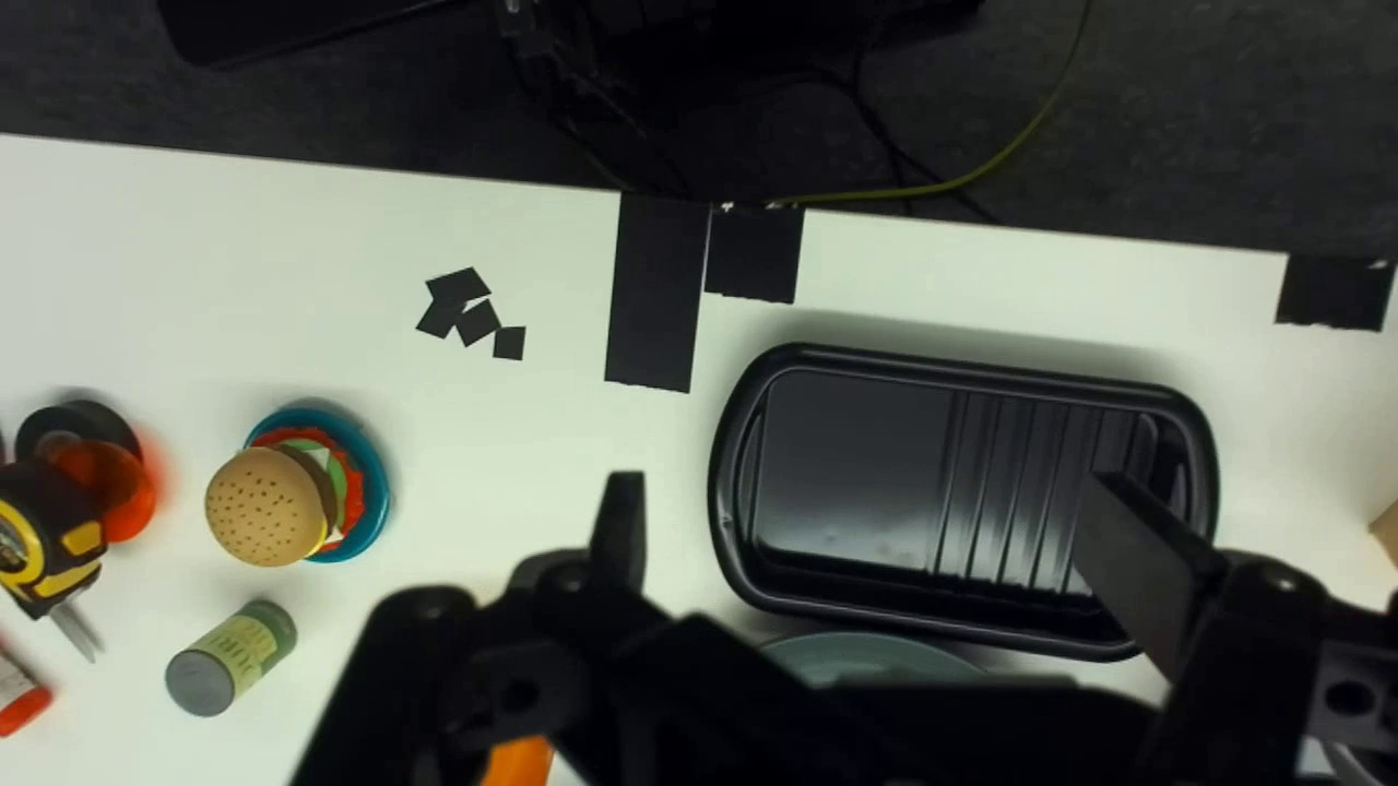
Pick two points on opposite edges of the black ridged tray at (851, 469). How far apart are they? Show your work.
Actual size ≈ 15.0 cm
Opposite edges: (947, 636), (979, 364)
Apparent size = √((979 − 947)² + (636 − 364)²) = 274 px
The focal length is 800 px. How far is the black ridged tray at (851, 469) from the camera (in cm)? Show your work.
Distance from the camera = focal length × actual size / apparent size = 800 × 15.0 / 274 = 43.8 cm
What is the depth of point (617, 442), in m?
0.47
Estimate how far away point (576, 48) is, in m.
0.42
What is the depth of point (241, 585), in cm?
52.2
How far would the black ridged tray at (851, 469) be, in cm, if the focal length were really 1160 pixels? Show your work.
Distance from the camera = focal length × actual size / apparent size = 1160 × 15.0 / 274 = 63.5 cm
